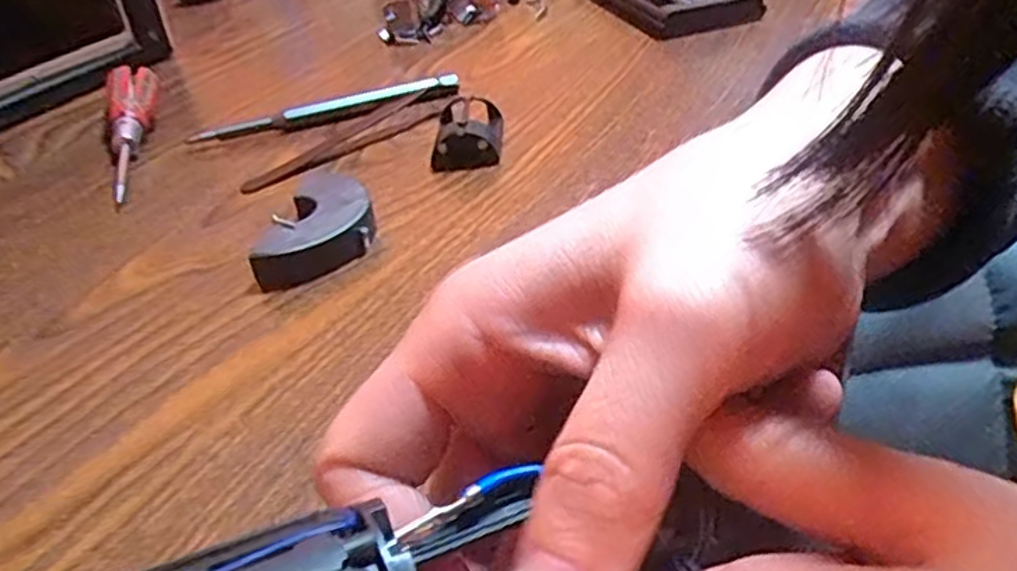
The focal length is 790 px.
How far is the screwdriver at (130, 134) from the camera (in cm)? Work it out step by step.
Opposite edges: (125, 65), (121, 207)
Physical span parallel to the image plane ≈ 7.3 cm
Apparent span = √((125 - 121)² + (207 - 65)²) = 142 px
Depth = focal length · physical span / apparent span = 790 · 7.3 / 142 = 40.6 cm
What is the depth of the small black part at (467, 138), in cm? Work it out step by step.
Opposite edges: (468, 96), (468, 170)
Physical span parallel to the image plane ≈ 3.4 cm
Apparent span = 170 - 96 = 74 px
Depth = focal length · physical span / apparent span = 790 · 3.4 / 74 = 36.3 cm
